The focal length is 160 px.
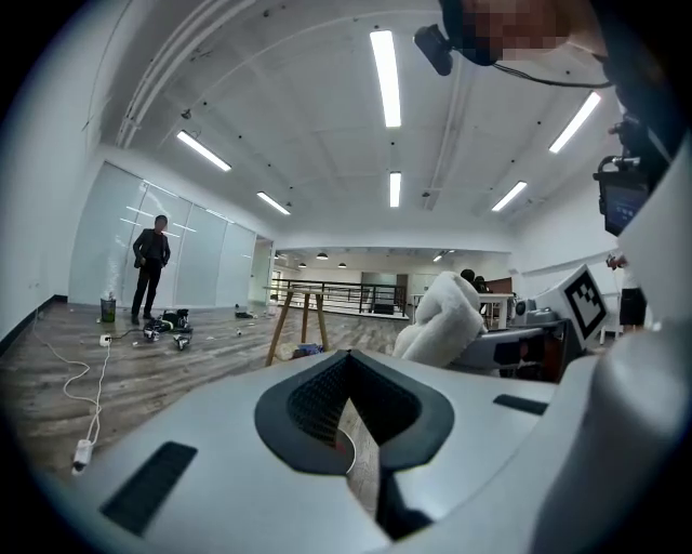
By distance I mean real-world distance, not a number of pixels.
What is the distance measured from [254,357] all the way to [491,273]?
7155 mm

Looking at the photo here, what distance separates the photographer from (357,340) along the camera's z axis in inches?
93.97

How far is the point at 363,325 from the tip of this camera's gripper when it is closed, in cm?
368.9

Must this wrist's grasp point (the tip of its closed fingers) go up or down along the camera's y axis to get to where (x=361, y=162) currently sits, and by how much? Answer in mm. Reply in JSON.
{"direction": "up", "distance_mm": 2704}

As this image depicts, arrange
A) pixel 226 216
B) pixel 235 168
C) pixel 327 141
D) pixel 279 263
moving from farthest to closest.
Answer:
1. pixel 279 263
2. pixel 226 216
3. pixel 235 168
4. pixel 327 141

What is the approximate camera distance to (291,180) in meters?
4.21

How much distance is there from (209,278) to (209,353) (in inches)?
122.94

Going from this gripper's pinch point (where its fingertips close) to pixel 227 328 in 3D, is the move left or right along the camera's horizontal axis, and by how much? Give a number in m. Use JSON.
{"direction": "left", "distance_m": 1.824}

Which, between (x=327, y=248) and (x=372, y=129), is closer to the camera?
(x=372, y=129)

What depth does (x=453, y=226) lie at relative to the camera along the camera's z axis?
4.43 meters

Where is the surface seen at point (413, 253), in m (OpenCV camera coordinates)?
(2.528, -0.771, 5.828)

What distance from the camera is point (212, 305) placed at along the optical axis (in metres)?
3.49

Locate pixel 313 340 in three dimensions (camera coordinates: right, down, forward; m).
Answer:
(-0.470, 0.941, 2.200)

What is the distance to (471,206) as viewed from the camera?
4.11 m

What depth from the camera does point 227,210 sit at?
372.8 centimetres

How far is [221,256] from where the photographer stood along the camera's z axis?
3.71 meters

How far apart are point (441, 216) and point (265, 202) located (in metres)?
5.71

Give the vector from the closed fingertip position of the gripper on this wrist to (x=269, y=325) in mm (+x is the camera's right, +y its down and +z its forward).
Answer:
(-1411, 884, 2657)

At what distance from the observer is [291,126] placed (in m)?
2.45

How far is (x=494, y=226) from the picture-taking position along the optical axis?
4060 millimetres

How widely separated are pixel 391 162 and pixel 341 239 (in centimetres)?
275.9

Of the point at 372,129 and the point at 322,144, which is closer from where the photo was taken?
the point at 372,129

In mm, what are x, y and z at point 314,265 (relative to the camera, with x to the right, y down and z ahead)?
(-1244, -336, 6252)

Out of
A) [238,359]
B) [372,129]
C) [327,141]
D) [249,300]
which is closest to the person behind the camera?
[238,359]

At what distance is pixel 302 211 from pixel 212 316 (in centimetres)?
458.4

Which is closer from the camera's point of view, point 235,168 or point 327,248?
point 235,168

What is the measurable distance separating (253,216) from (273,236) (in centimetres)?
113.1
